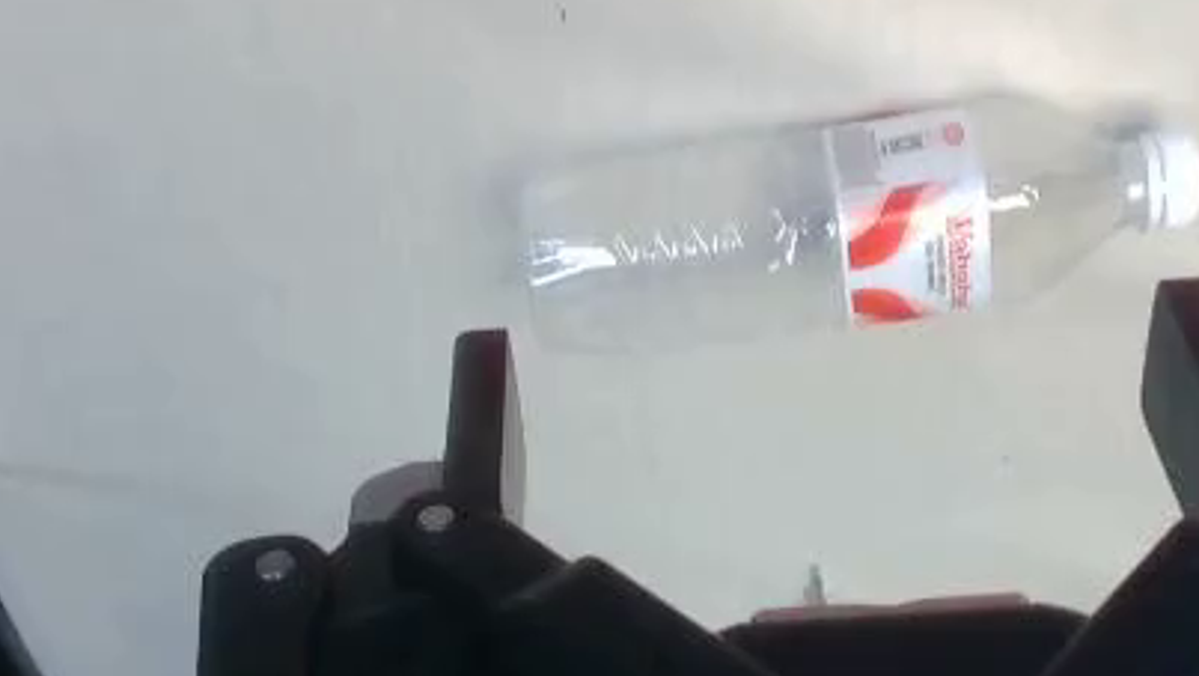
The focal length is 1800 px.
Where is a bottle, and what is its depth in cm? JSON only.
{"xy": [920, 215], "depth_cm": 58.6}
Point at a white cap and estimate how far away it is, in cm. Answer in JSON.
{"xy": [1170, 156], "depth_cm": 59.5}
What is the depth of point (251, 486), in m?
0.765
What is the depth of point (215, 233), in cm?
66.0
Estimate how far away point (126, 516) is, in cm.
77.8
